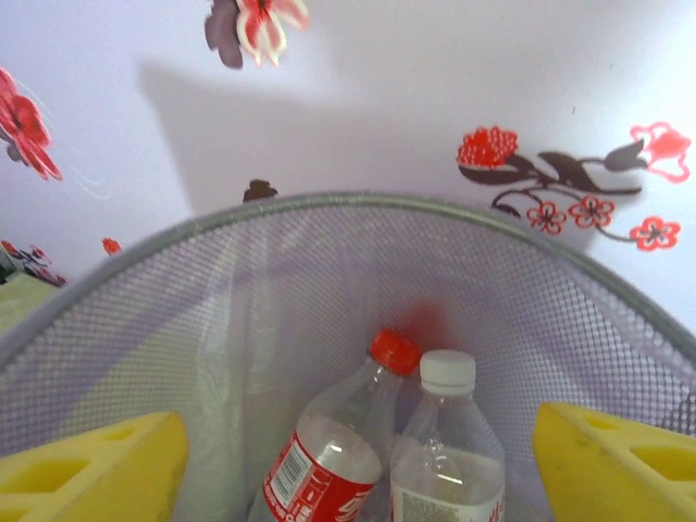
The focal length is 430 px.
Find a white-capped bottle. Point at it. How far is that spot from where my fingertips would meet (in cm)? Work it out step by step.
Where the fingertips would meet: pixel (359, 427), depth ~ 9.3 cm
White-capped bottle: pixel (446, 446), depth ~ 23.7 cm
Forward = object depth - fingertip depth = 23.7 - 9.3 = 14.4 cm
Right of the fingertips ~ 5.2 cm
Down from the fingertips ~ 6.7 cm
Straight-line distance = sqrt(forward**2 + right**2 + down**2) = sqrt(14.4**2 + 5.2**2 + 6.7**2) = 16.7 cm
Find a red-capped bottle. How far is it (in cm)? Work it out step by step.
Location: (326, 458)
Edge pixels: (301, 415), (388, 464)
Size in the image = sqrt((388 - 301)**2 + (464 - 415)**2) = 100 px
True size ~ 6.0 cm
Depth = focal length * true size / size in the image = 430 * 6.0 / 100 = 25.8 cm
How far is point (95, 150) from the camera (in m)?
0.370
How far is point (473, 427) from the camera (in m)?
0.241
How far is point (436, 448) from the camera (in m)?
0.236
